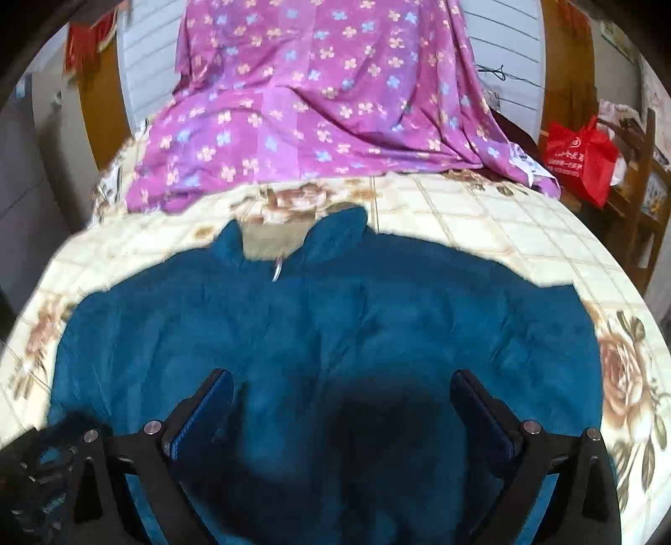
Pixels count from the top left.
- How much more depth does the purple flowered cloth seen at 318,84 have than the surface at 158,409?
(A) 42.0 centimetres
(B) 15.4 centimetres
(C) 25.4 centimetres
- A
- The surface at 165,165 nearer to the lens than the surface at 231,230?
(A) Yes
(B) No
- B
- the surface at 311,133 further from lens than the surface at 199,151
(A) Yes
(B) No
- A
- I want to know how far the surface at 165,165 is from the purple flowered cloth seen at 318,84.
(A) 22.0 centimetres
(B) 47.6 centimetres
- B
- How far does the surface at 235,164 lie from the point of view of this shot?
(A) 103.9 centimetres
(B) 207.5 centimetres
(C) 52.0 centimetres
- C
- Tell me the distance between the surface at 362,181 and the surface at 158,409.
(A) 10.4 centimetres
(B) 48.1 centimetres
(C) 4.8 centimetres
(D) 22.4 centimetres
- B
